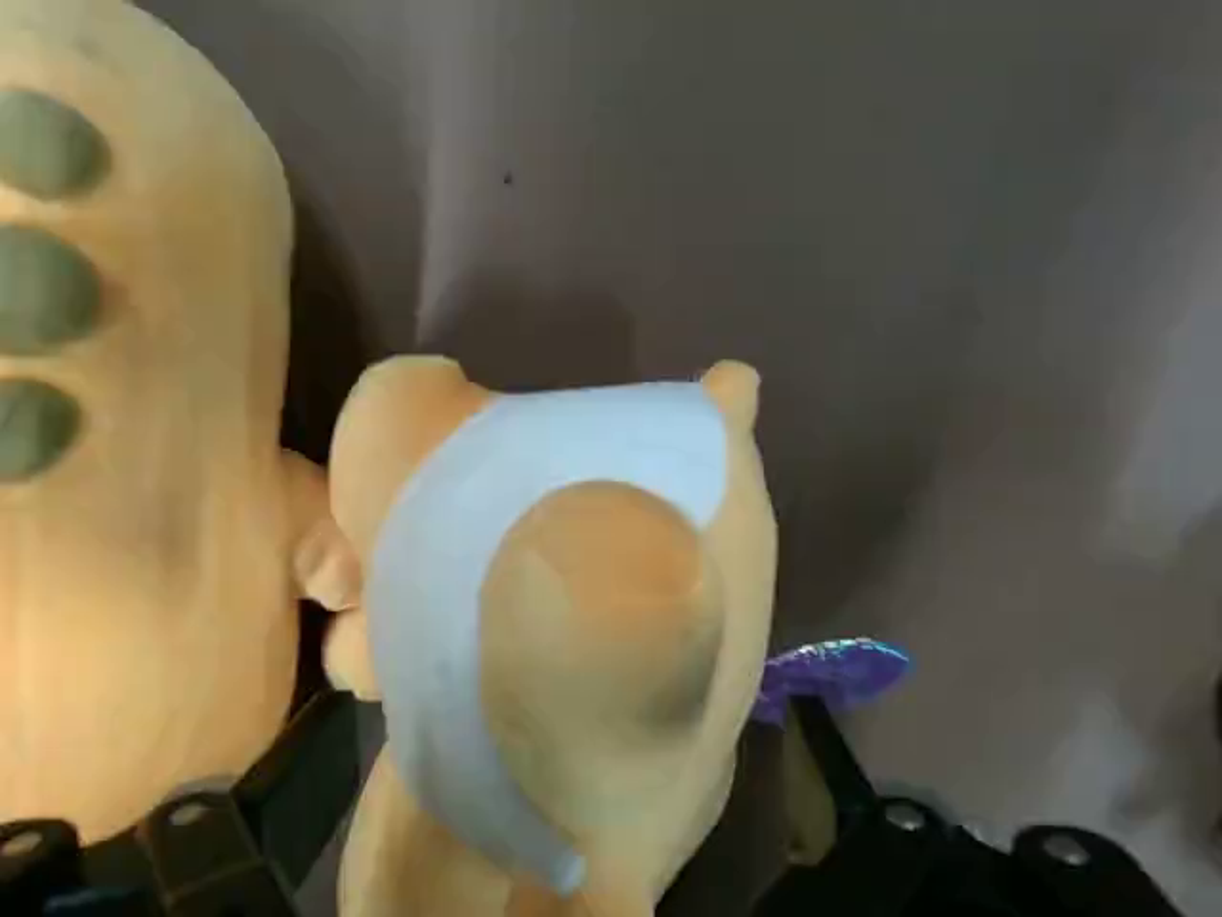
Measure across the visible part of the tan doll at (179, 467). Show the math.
Physical size ≈ 18.5 cm
Endpoints: (179, 41), (179, 786)
Apparent size = 786 - 41 = 745 px
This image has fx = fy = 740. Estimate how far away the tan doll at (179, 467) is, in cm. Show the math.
Distance = focal length * physical size / apparent size = 740 * 18.5 / 745 = 18.4 cm
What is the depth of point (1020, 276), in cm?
26.2
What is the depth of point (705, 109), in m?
0.236
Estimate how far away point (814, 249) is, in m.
0.253
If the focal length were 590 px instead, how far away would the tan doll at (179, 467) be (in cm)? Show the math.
Distance = focal length * physical size / apparent size = 590 * 18.5 / 745 = 14.7 cm
